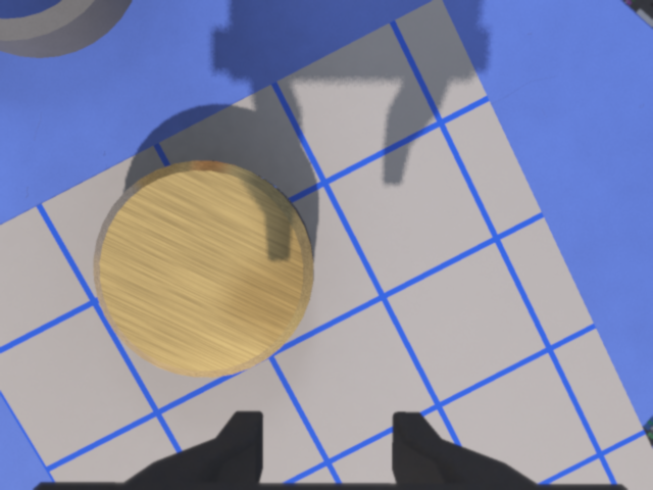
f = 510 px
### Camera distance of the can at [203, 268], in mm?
195 mm

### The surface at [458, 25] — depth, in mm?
225 mm

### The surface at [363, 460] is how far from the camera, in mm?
240 mm

